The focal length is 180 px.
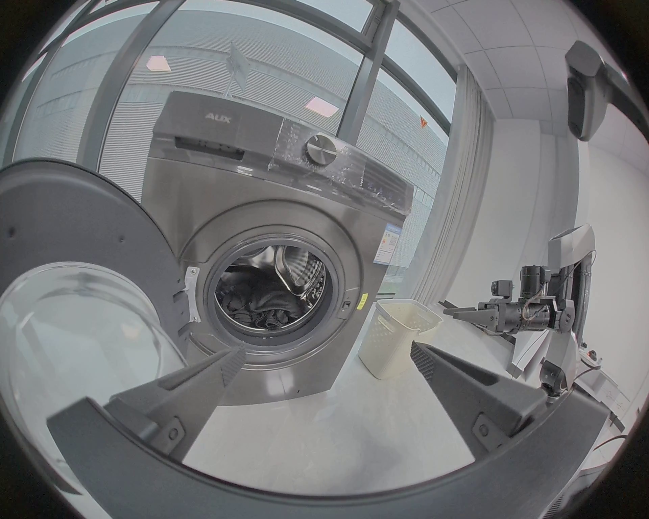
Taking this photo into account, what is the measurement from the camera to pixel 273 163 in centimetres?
26.5

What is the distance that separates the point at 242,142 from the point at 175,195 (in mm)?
138

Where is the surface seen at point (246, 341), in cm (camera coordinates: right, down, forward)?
(-19.3, 21.0, 39.8)

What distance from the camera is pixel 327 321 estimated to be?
0.464 metres

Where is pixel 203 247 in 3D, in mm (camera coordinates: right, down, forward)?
(-215, -20, 280)

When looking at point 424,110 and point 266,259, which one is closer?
point 266,259

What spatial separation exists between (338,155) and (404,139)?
1300 millimetres

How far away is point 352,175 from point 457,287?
8.065ft

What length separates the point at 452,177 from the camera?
49.28 inches

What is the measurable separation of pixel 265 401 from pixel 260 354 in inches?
10.94

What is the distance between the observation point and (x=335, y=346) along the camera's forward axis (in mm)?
516

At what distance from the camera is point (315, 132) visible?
27.8 centimetres

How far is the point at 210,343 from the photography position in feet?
1.136

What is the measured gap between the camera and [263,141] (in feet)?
0.799

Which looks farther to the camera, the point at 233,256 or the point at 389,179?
the point at 389,179

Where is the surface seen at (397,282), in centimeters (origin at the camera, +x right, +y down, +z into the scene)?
(81.9, 26.8, 185.6)

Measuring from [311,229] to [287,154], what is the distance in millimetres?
150

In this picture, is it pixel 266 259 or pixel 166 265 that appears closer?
pixel 166 265

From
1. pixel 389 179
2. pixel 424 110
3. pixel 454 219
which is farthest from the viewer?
pixel 454 219

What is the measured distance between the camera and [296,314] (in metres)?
0.526

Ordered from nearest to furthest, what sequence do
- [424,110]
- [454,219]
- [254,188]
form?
1. [254,188]
2. [424,110]
3. [454,219]

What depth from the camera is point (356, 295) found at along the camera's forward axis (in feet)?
1.554

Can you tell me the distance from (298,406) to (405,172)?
1664 mm
